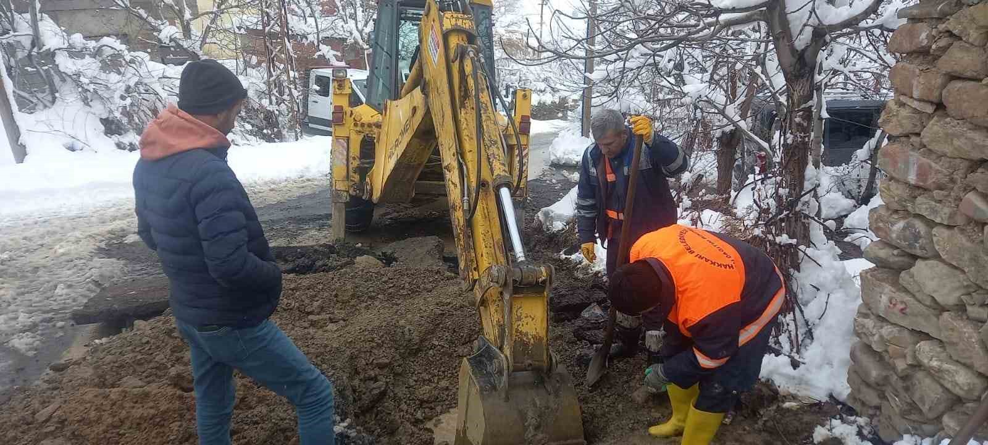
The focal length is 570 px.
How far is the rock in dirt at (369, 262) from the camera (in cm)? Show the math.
Opposite edges: (353, 263), (383, 263)
Actual span ≈ 28.0 cm
Apparent span = 383 − 353 = 30 px
Distance from the camera = focal length × actual span / apparent span = 570 × 28.0 / 30 = 532.0 cm
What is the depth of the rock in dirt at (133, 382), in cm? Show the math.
Opposite edges: (118, 383), (145, 383)
Actual span ≈ 16.1 cm
Apparent span = 145 − 118 = 27 px
Distance from the camera = focal length × actual span / apparent span = 570 × 16.1 / 27 = 339.9 cm
